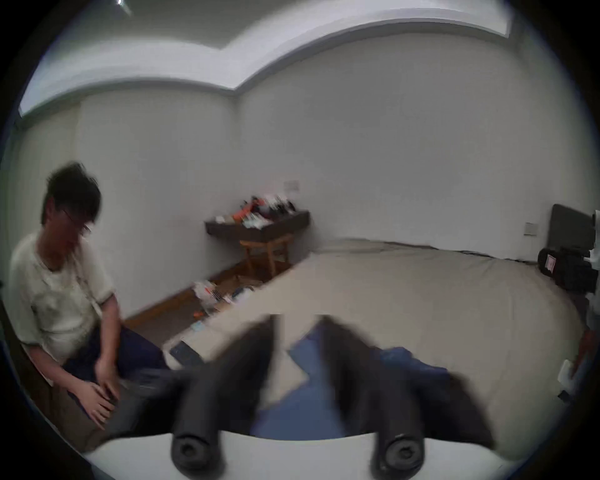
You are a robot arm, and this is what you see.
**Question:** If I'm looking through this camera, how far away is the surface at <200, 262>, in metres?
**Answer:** 1.766 metres.

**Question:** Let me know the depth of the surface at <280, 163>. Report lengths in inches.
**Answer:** 64.2 inches.

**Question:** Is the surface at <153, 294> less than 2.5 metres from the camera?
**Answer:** Yep.

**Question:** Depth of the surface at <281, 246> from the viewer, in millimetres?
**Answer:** 1681 millimetres.

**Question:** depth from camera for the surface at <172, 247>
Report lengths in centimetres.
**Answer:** 149.4 centimetres.

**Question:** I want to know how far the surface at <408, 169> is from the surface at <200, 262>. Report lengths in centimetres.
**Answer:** 214.1 centimetres.

